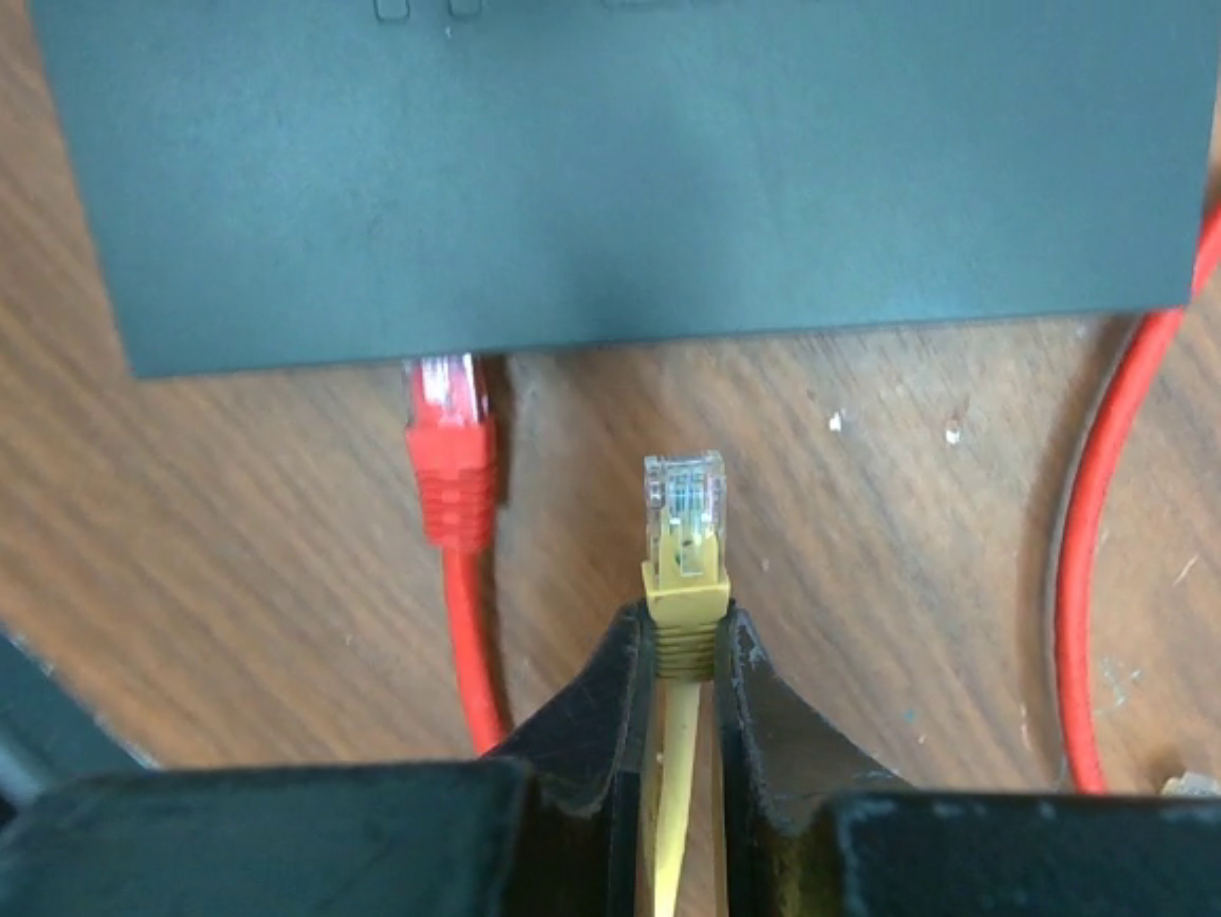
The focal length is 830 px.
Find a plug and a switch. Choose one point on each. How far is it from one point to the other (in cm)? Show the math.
Plug: at (685, 514), depth ~ 12.7 cm
Switch: at (634, 170), depth ~ 11.4 cm
Offset across the image ~ 4.8 cm
Depth offset = 12.7 - 11.4 = 1.3 cm
Straight-line distance = sqrt(offset across the image**2 + depth offset**2) = sqrt(4.8**2 + 1.3**2) = 5.0 cm
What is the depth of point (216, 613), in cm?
15.9
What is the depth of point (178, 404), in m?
0.146
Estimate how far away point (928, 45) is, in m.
0.111
